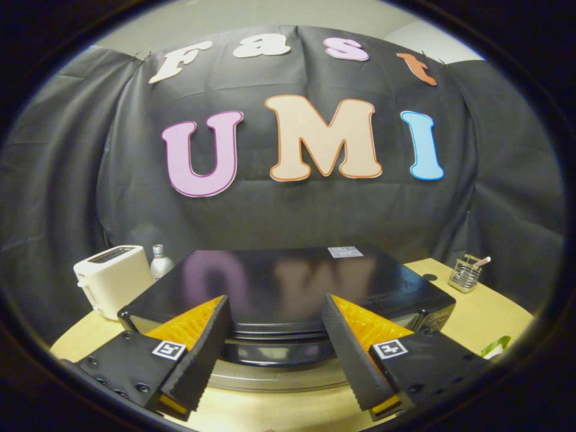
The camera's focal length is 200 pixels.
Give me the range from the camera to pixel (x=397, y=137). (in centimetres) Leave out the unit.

55.7

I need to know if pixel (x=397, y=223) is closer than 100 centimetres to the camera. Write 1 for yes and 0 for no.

1

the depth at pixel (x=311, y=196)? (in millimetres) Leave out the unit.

578

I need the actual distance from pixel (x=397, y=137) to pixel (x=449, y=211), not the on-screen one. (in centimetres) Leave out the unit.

39.7

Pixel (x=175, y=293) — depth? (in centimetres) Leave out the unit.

16.8

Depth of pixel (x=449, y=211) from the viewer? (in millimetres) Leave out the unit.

600

